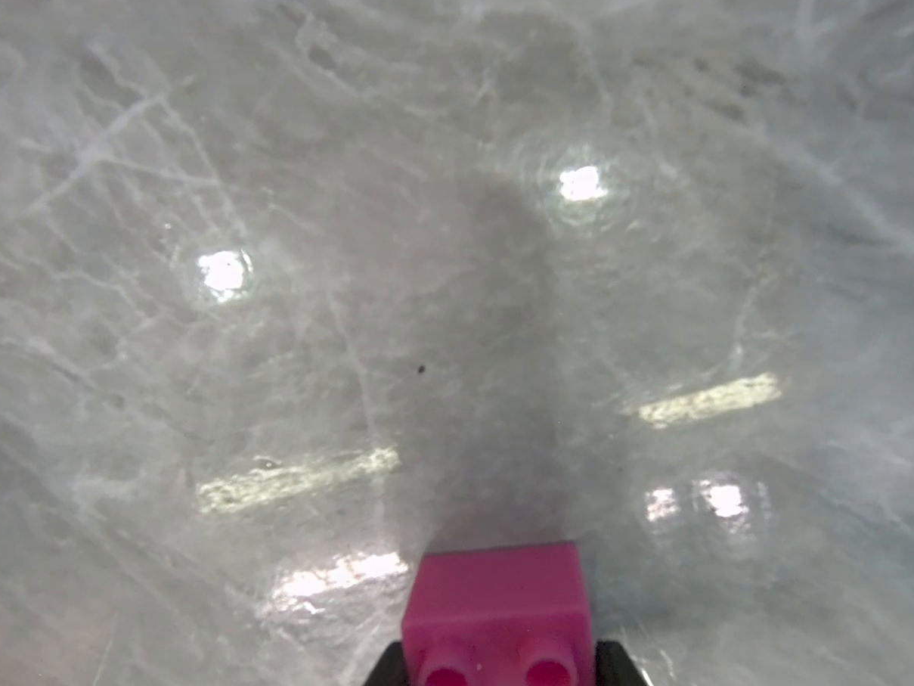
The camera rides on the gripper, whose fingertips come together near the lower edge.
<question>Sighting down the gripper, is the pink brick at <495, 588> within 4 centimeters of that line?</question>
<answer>Yes</answer>
